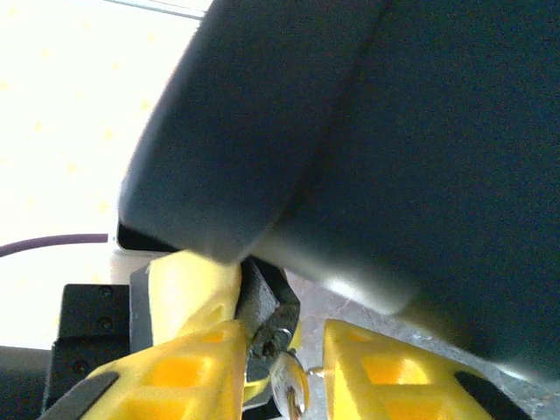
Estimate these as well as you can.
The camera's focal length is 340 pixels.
sensor-to-padlock at column 289, row 383 distance:
3.5 in
the padlock at column 289, row 383 in-plane fingertip correction:
right by 0.0 in, then down by 0.3 in
